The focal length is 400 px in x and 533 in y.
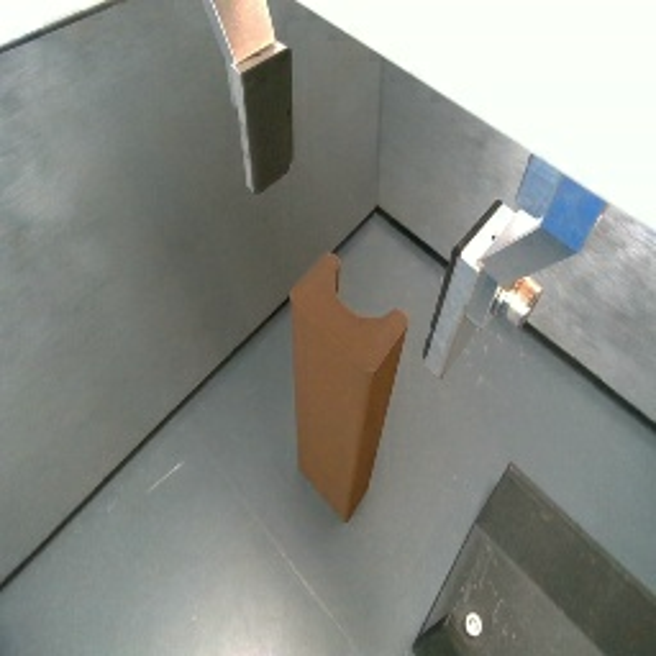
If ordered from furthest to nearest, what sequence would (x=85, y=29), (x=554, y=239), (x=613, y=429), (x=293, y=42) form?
(x=293, y=42), (x=613, y=429), (x=85, y=29), (x=554, y=239)

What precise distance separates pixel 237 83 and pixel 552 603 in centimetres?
28.9

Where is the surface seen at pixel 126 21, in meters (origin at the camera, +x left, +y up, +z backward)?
(0.139, 0.166, -0.285)

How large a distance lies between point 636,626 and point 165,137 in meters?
0.391

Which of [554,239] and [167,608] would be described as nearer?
[554,239]

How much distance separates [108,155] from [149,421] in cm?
14.7

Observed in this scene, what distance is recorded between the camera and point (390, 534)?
28.0cm

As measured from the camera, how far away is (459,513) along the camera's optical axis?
0.287m

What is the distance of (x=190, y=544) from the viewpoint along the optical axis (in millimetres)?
274

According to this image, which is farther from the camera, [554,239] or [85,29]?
[85,29]

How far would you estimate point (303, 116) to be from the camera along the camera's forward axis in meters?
0.367

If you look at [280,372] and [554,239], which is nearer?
[554,239]

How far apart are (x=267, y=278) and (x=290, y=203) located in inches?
2.20

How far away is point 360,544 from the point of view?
0.276 metres

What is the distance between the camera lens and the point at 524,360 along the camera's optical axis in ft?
1.141

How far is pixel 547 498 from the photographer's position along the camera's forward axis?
0.257 metres

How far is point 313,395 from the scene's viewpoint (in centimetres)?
21.3

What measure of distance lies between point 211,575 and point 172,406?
99mm

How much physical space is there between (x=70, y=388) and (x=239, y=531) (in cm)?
13.7

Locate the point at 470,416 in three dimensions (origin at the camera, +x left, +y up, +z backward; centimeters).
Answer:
(-12.1, -5.2, -32.2)

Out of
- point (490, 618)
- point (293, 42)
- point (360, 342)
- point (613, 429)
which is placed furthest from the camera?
point (293, 42)

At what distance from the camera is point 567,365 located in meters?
0.346

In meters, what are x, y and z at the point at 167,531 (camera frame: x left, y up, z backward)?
(0.106, -0.105, -0.277)
